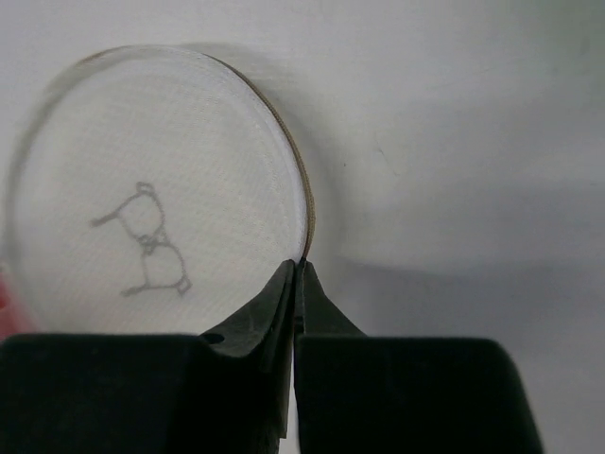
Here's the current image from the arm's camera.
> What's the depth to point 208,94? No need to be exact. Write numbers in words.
One hundred seventy-nine millimetres.
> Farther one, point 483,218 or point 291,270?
Point 483,218.
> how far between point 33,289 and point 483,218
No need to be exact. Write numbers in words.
Two hundred forty-four millimetres.
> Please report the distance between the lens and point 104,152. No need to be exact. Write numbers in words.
One hundred ninety-four millimetres.
